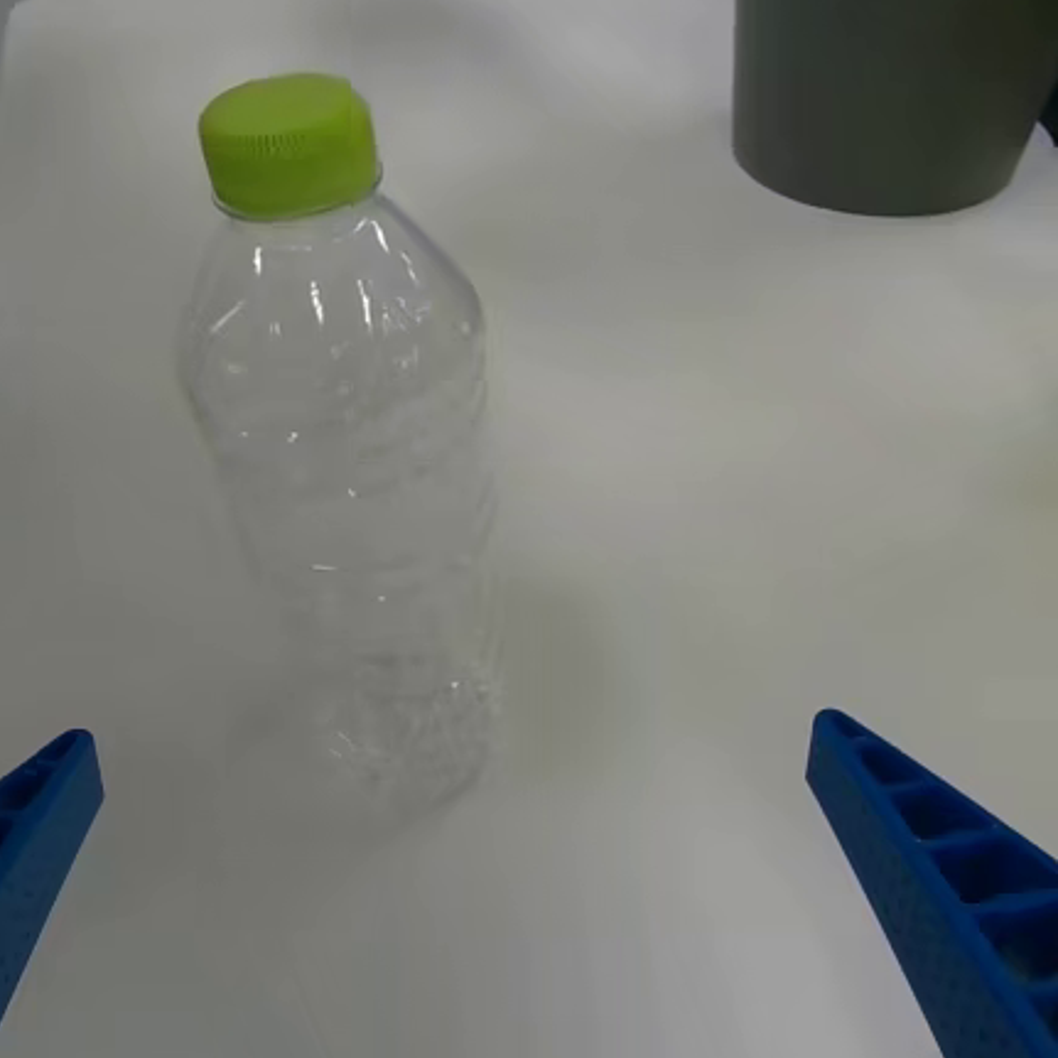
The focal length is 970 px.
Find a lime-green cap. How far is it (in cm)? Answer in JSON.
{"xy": [283, 148], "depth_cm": 16.2}
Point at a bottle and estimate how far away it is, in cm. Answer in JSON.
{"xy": [339, 389], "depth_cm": 18.1}
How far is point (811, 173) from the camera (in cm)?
50.9
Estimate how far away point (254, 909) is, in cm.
26.4
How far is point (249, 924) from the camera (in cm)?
26.1
